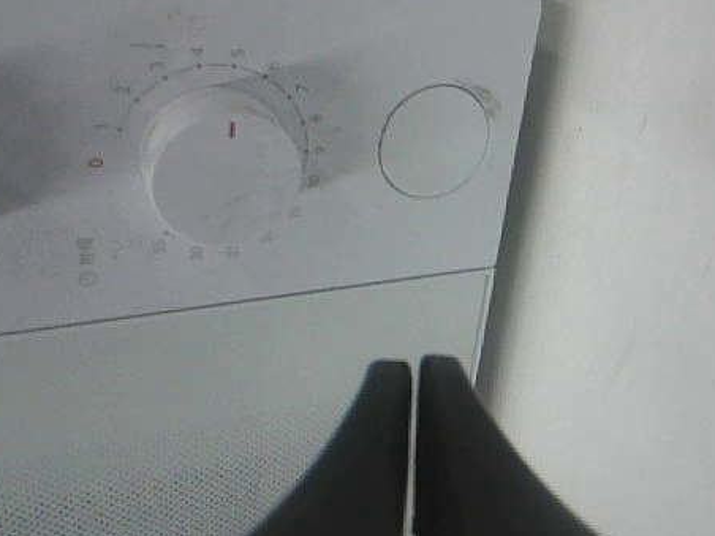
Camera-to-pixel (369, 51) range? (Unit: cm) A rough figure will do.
~20 centimetres
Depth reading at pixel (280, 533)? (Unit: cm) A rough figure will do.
~7 centimetres
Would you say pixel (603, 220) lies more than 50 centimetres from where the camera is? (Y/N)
N
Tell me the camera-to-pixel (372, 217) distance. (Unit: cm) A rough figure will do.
~23 centimetres
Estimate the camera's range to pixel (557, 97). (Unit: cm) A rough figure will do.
~24 centimetres
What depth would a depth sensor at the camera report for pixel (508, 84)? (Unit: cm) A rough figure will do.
~22 centimetres
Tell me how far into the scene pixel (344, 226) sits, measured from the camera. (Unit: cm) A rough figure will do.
~23 centimetres
